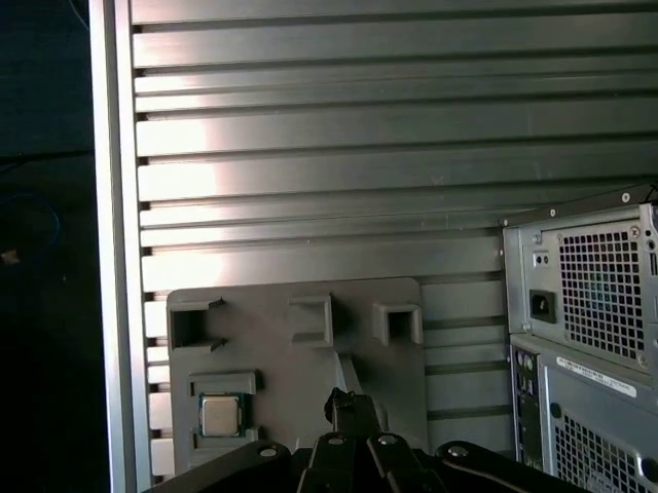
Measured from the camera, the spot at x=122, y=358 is 14 inches away.
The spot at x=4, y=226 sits 47 inches from the camera.
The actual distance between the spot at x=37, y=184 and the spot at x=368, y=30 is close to 49 inches.
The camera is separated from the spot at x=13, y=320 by 47 inches.
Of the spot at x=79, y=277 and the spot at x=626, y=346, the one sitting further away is the spot at x=79, y=277.
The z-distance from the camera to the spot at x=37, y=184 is 47 inches.
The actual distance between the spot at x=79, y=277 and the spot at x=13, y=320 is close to 9 inches.
